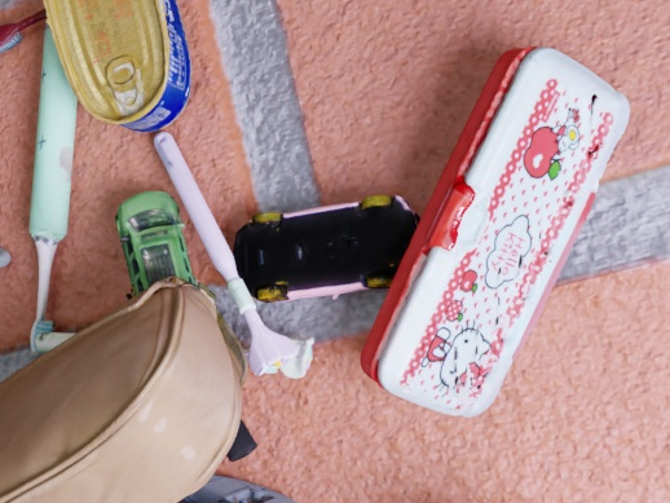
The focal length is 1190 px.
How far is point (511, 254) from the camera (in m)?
0.625
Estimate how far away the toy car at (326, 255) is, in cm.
70.5
